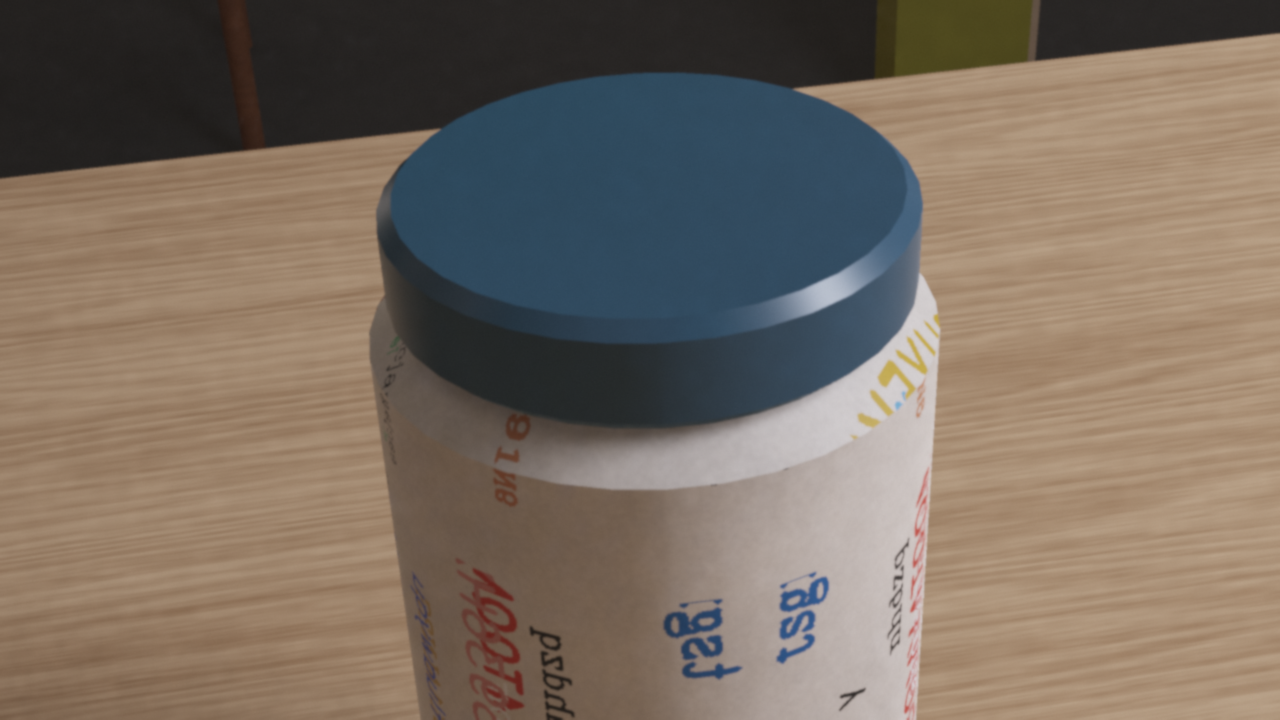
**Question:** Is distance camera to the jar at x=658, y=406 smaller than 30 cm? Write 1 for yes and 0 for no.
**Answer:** 1

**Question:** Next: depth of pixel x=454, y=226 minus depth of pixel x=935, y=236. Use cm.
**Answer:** -27.8 cm

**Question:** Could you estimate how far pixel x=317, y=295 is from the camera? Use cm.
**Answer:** 48.7 cm

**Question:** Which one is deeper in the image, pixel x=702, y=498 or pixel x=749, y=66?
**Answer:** pixel x=749, y=66

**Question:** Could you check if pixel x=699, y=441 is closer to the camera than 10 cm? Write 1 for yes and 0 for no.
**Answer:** 0

